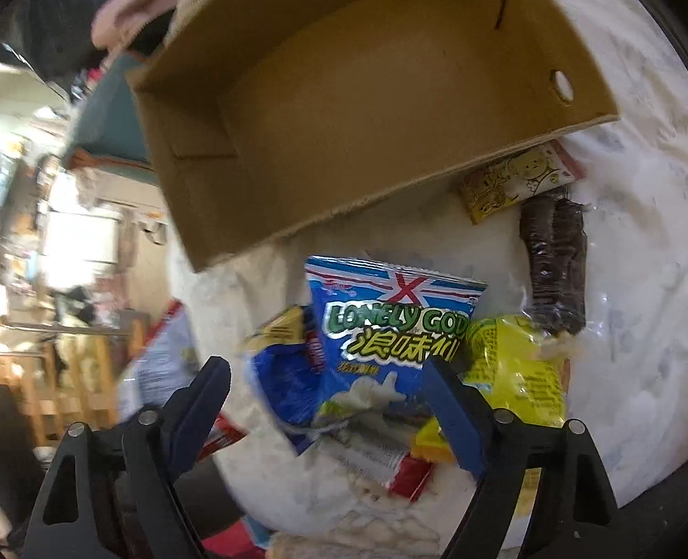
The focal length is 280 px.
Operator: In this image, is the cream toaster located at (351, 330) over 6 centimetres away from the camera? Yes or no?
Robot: I don't see any cream toaster in this image.
Operator: At which pixel can you see a blue chip bag, and how far away, in centimetres?
Robot: (387, 341), 13.7 centimetres
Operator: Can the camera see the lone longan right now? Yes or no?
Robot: no
